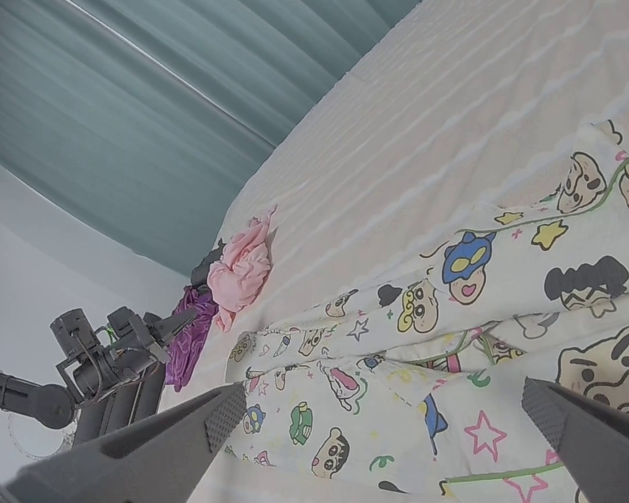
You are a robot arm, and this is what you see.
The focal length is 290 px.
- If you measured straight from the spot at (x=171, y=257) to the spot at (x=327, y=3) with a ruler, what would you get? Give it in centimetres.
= 226.8
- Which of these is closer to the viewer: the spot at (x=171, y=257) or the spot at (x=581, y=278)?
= spot at (x=581, y=278)
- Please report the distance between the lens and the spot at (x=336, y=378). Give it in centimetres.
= 26.2
